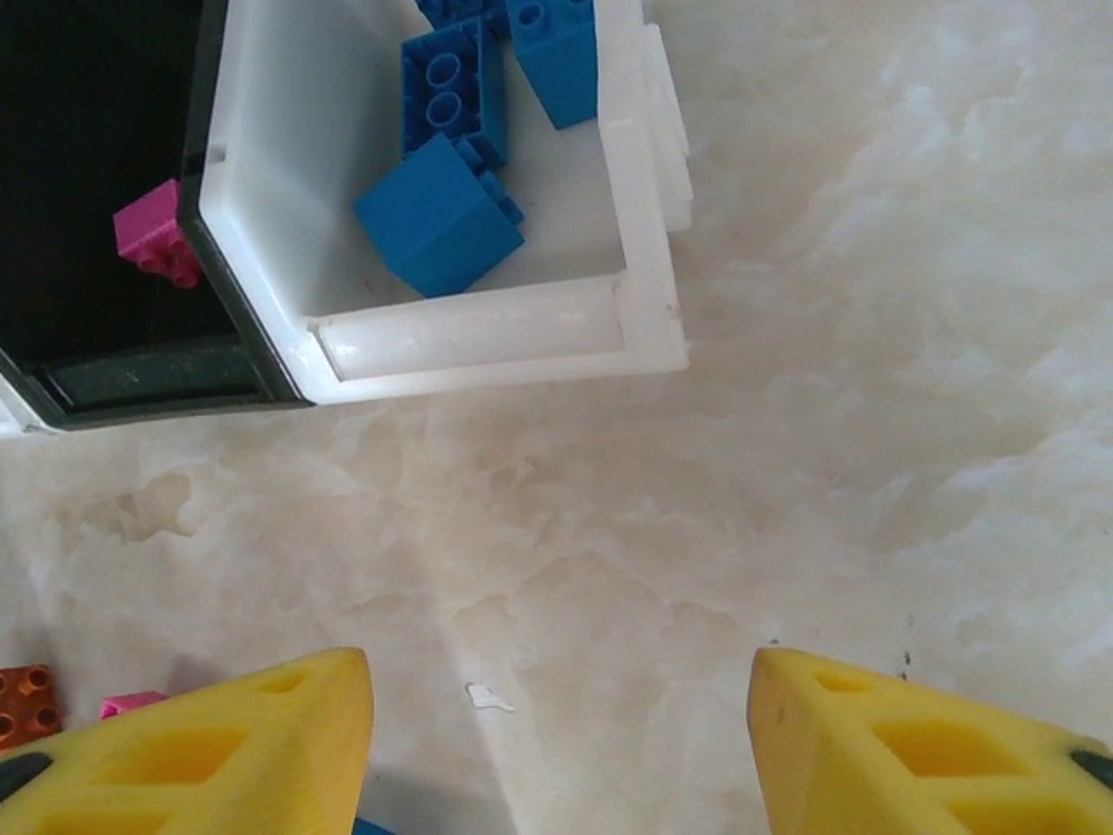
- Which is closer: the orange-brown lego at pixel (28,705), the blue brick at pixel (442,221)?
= blue brick
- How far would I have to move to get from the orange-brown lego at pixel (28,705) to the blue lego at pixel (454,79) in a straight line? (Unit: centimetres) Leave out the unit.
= 28.0
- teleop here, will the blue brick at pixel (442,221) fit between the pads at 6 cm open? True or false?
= True.
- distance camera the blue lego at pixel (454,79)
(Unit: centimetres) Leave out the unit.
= 23.1
